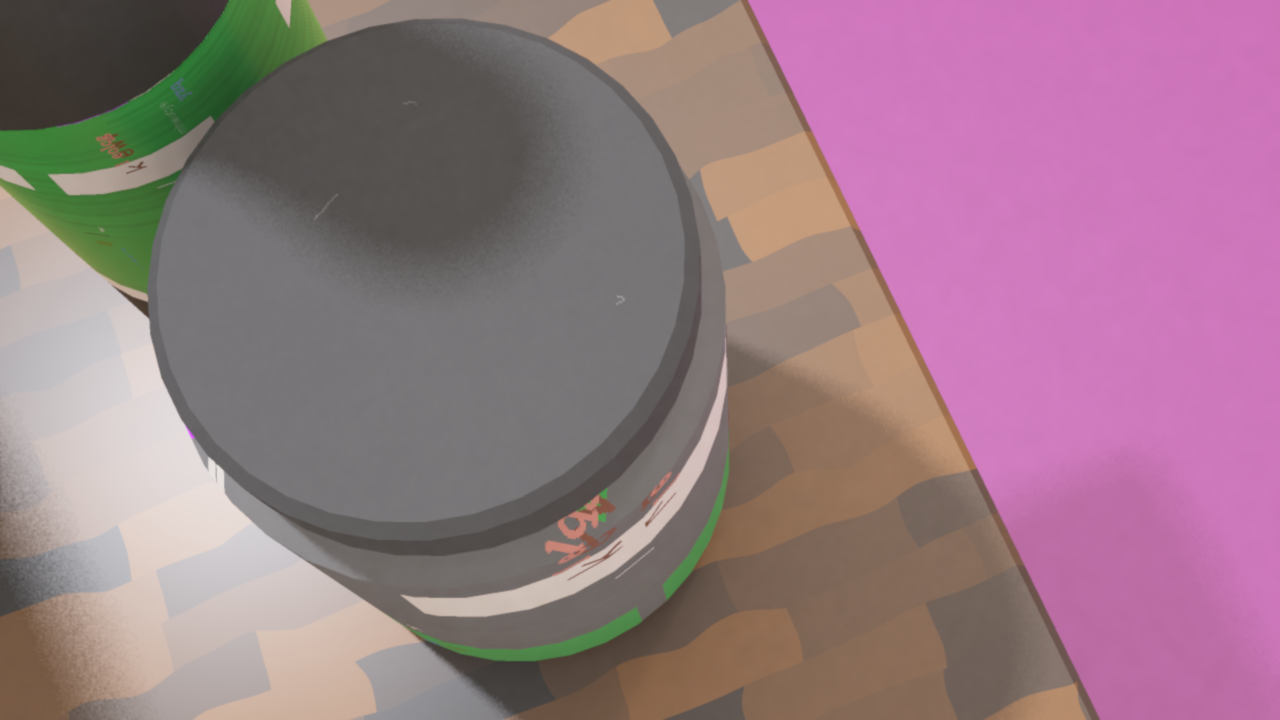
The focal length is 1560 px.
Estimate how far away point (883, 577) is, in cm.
30.6
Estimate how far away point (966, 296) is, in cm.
109.3
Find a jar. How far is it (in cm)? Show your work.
Location: (453, 333)
Edges: (153, 347), (725, 333)
Apparent size = sqrt((725 - 153)**2 + (347 - 333)**2) = 572 px
Real size ~ 7.9 cm
Depth = focal length * real size / apparent size = 1560 * 7.9 / 572 = 21.5 cm
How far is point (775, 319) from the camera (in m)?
0.323
